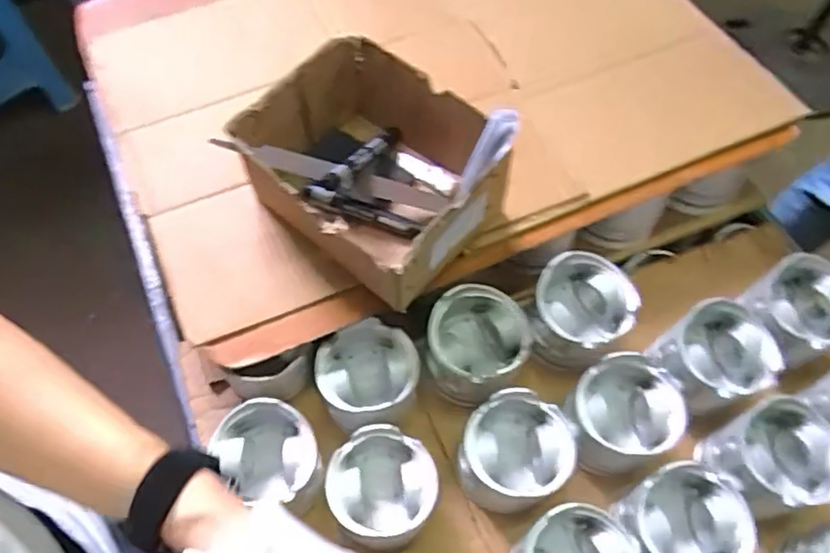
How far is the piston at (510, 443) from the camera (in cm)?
58.1
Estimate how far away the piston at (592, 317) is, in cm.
63.3
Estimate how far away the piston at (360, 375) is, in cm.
61.3
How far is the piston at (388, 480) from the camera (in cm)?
57.2
